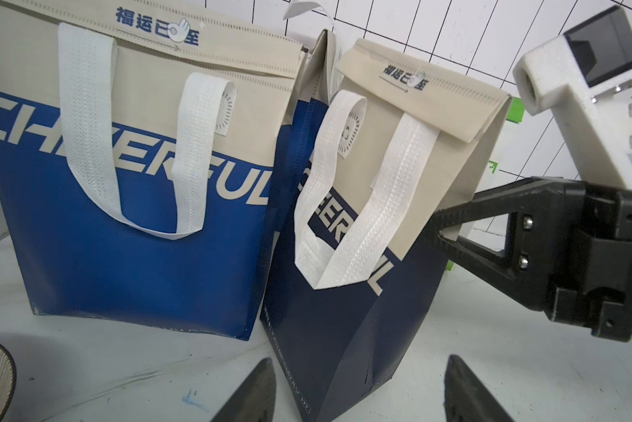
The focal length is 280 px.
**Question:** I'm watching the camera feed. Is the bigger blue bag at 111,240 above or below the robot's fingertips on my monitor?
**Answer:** above

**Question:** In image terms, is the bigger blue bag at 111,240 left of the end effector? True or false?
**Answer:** true

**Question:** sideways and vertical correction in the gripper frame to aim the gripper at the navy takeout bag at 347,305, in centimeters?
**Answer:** 0.1 centimeters to the left, then 4.9 centimeters down

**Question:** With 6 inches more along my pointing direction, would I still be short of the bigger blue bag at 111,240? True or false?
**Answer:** false

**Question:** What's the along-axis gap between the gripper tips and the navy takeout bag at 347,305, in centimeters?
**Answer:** ~7.7 centimeters

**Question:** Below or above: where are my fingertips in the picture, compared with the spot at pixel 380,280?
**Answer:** below

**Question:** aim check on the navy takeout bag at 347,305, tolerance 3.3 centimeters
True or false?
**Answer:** false

